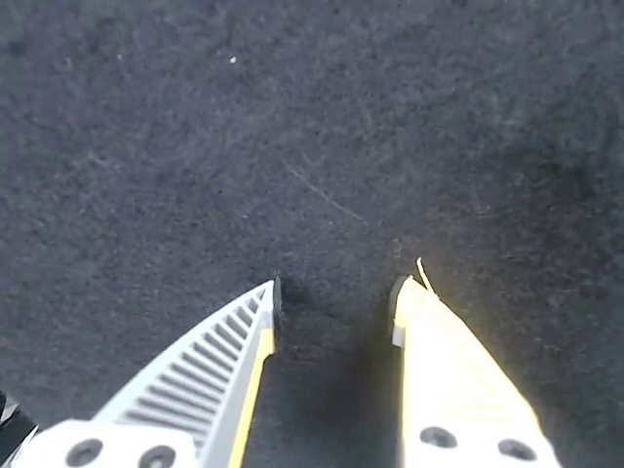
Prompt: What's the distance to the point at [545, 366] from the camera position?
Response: 0.148 meters

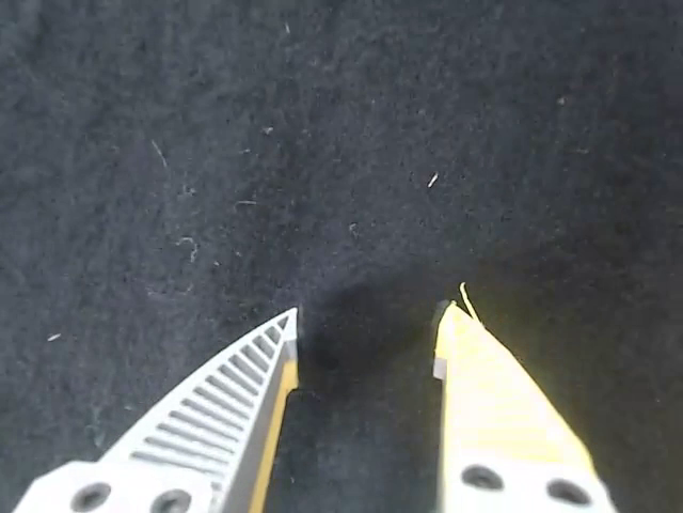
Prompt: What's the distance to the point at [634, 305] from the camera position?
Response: 0.132 meters

